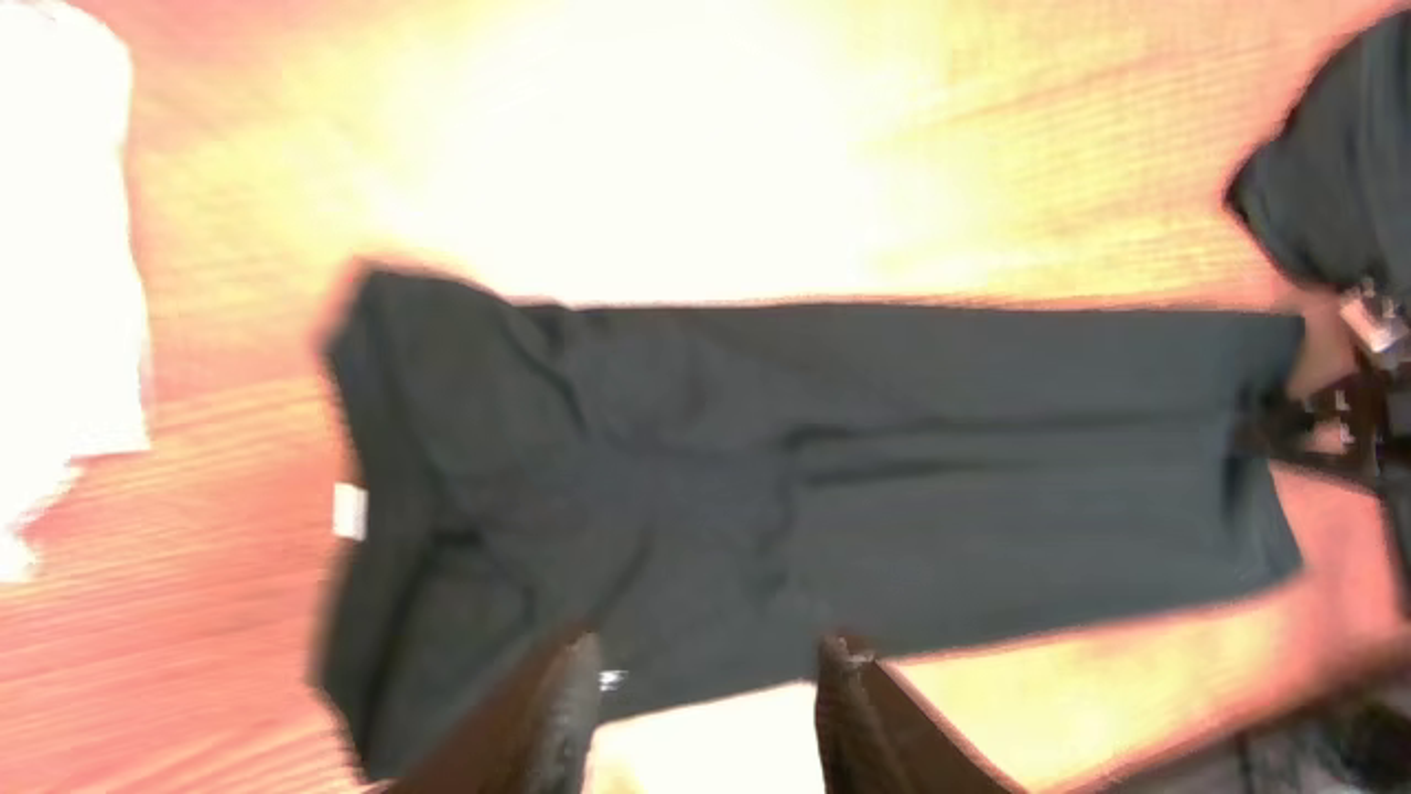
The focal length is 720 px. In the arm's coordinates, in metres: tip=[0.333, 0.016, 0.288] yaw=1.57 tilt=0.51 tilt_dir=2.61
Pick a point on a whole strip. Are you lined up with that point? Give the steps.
Whole strip: at (816, 486)
Going straight down, the gripper lands at: (551, 449)
Offset right in the image ≈ 0.150 m
Offset up in the image ≈ -0.023 m
Image right, in the arm's axes = (cos(yaw), sin(yaw)) = (cos(1.57), sin(1.57)) = (0.001, 1.000)
Image up, in the arm's axes = (-sin(yaw), cos(yaw)) = (-1.000, 0.001)
Move = offset right · image right + offset up · image up = 0.150 · (0.001, 1.000) + (-0.023) · (-1.000, 0.001) = (0.023, 0.150) m
Goal = tip + move = (0.333, 0.016) + (0.023, 0.150) = (0.356, 0.166) m
Length of the move = √(0.023² + 0.150²) = 0.152 m
Lined up (within 0.02 m)? 0.152 ≥ 0.02, so no
